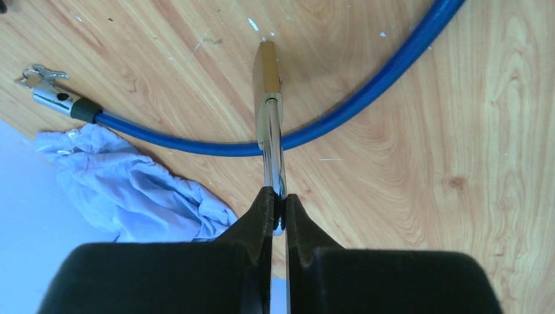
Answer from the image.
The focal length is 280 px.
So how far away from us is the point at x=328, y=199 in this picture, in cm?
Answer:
31.4
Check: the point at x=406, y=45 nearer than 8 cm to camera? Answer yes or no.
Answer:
No.
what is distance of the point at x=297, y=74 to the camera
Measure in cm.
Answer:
19.7
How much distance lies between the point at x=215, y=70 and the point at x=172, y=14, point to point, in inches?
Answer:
1.8
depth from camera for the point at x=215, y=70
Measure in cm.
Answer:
21.8
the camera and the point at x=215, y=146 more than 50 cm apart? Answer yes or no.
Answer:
No.
